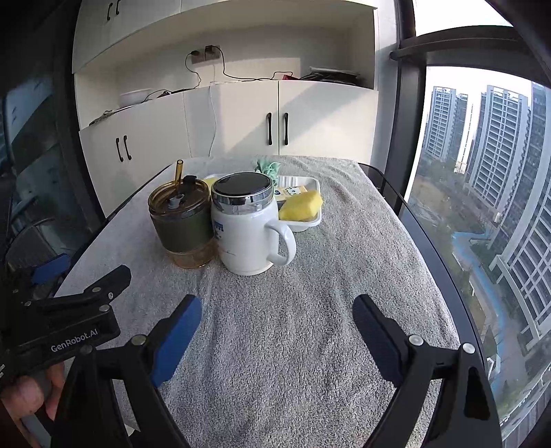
Prompt: Can you see a green cloth? Write 1 for yes and 0 for no.
Response: 1

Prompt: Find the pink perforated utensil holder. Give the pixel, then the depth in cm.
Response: I don't see a pink perforated utensil holder.

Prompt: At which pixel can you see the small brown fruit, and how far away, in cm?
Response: No small brown fruit in view, so I can't say.

Prompt: What's the distance to pixel <131, 332> from the camera position? Use cm. A rough figure will do.
Response: 20 cm

Prompt: Where along the depth axis is pixel <225, 383>, counting from the camera? Use cm. A rough figure will do.
Response: 17 cm

